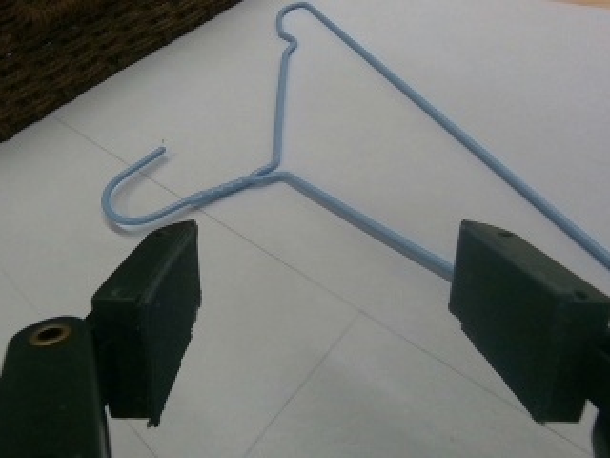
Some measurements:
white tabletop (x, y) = x=10, y=315
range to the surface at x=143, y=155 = 26 cm
